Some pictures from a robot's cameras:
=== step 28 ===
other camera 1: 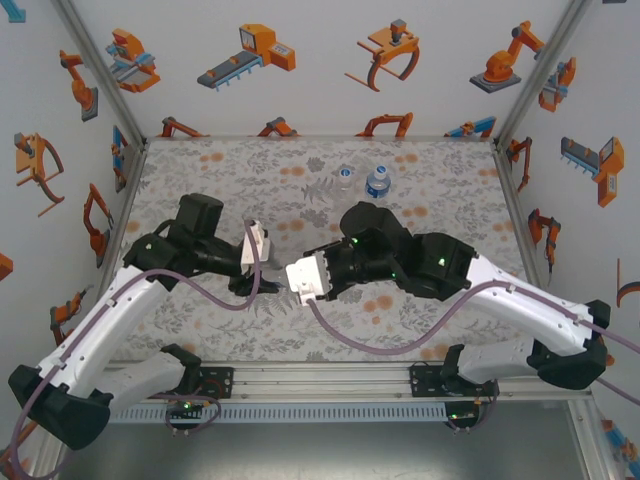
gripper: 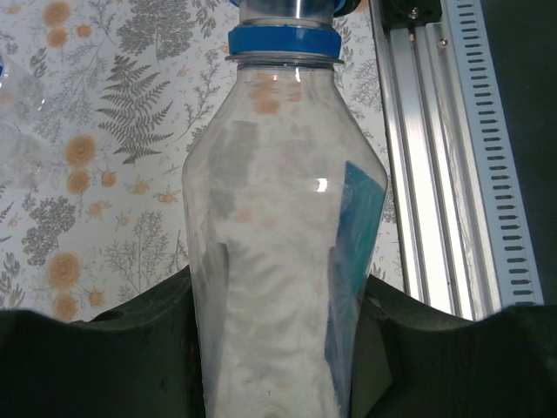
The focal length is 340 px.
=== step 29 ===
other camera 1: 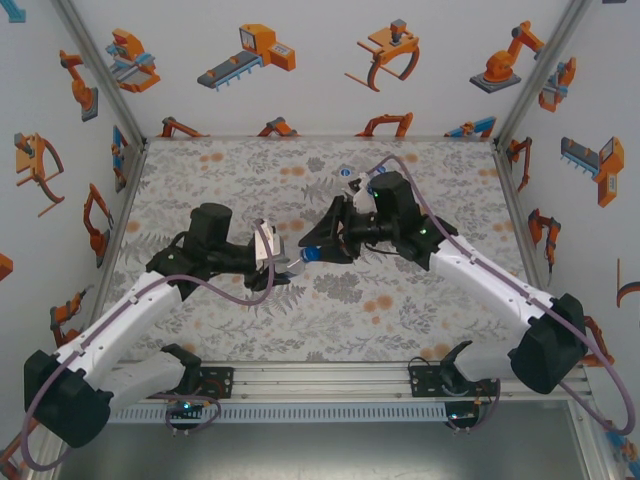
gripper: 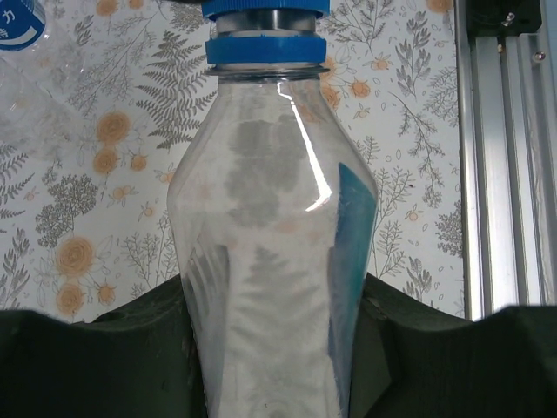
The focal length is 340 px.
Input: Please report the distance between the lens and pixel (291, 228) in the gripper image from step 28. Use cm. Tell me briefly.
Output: Around 8 centimeters.
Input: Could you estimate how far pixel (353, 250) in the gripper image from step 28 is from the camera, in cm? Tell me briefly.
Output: 9 centimeters from the camera.
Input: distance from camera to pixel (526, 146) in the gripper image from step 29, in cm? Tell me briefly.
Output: Roughly 33 centimeters.
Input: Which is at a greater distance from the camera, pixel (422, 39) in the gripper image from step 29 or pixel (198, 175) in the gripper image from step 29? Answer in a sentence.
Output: Pixel (422, 39) in the gripper image from step 29 is deeper.
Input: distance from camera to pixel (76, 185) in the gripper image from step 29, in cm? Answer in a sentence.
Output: That's 37 centimeters.
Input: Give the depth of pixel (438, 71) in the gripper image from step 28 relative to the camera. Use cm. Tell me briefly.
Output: 40 centimeters from the camera.
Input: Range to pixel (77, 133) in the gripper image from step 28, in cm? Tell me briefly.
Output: Close to 43 centimeters.
